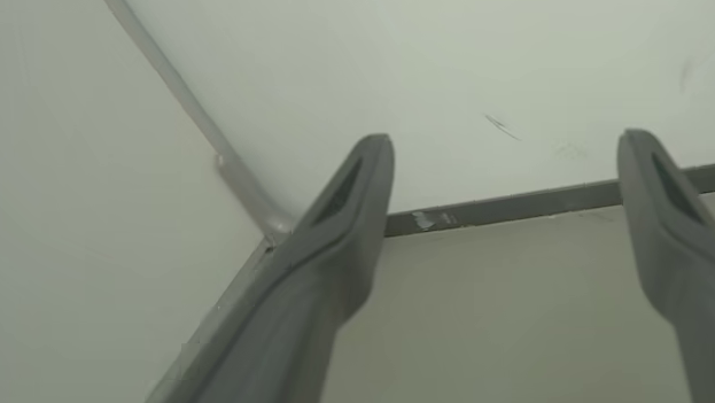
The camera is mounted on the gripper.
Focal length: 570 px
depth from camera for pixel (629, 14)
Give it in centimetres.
About 60 cm.
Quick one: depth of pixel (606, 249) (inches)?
29 in.
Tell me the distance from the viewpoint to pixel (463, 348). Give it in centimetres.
76 cm or so.
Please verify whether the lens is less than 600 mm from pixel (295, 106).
no
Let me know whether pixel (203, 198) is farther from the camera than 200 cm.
no
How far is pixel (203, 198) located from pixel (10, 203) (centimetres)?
I get 27 cm.
